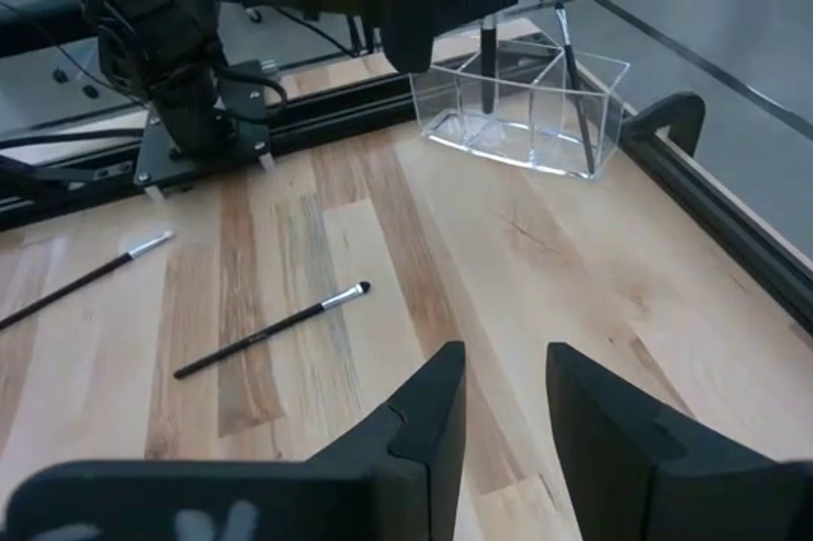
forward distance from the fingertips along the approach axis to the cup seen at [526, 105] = 0.325 m
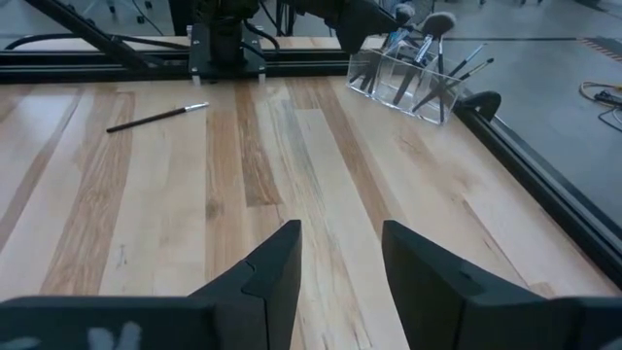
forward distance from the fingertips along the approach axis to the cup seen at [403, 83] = 0.423 m
